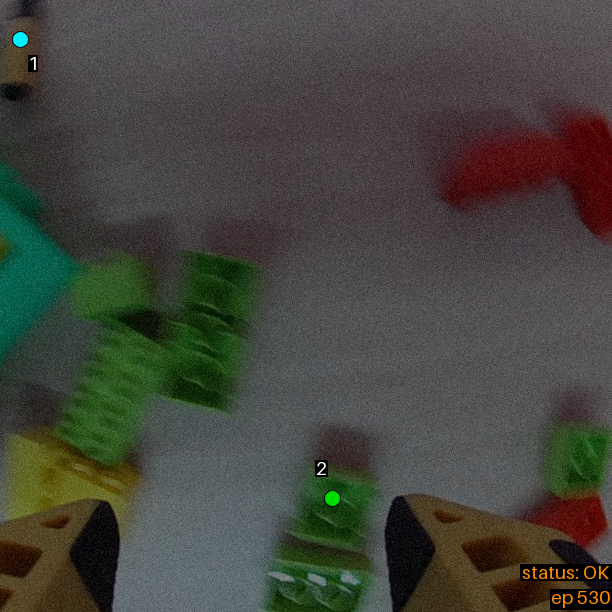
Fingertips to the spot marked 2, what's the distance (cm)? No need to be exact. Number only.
11
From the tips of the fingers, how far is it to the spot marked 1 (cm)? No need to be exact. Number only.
28
